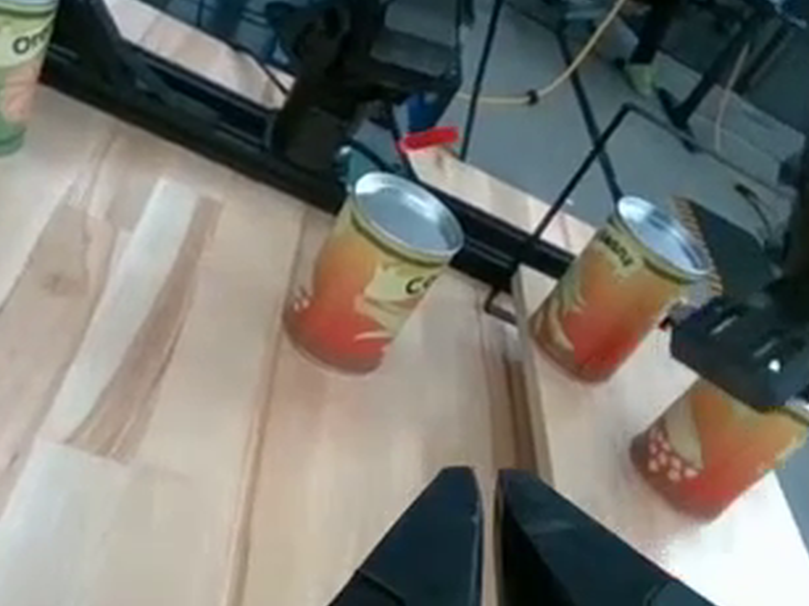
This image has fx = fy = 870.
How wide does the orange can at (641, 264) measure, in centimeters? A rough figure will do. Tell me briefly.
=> Side to side, the width of the orange can at (641, 264) is about 6 centimeters.
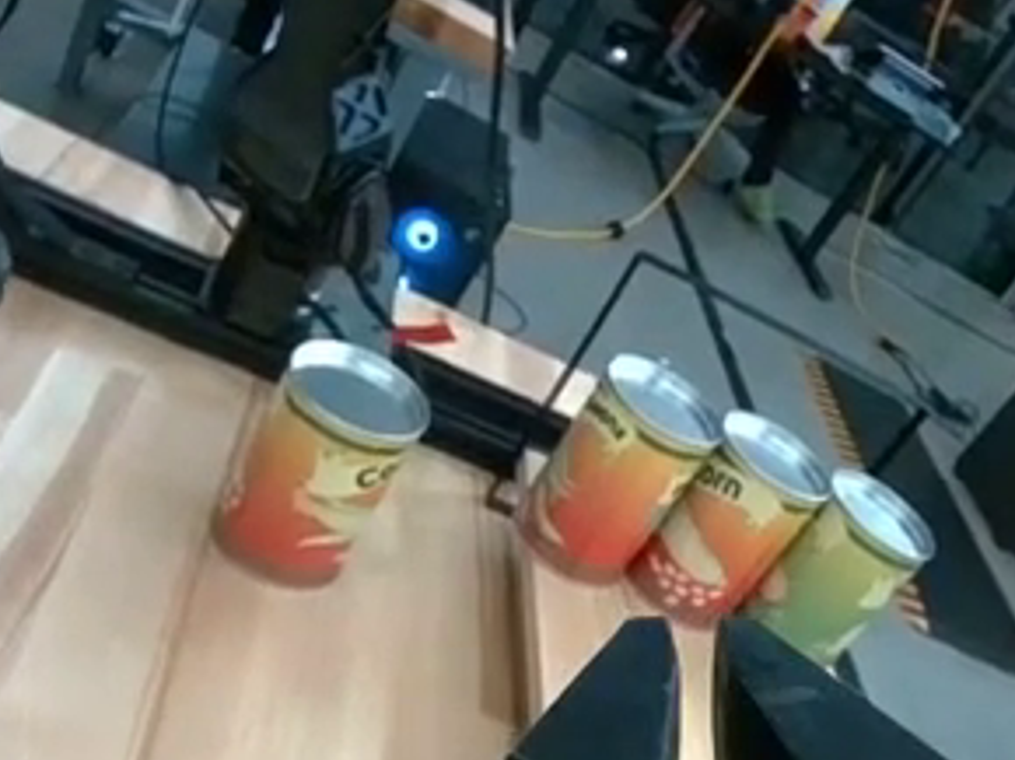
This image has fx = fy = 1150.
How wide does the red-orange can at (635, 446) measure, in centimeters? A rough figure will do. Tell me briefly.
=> Side to side, the width of the red-orange can at (635, 446) is about 6 centimeters.
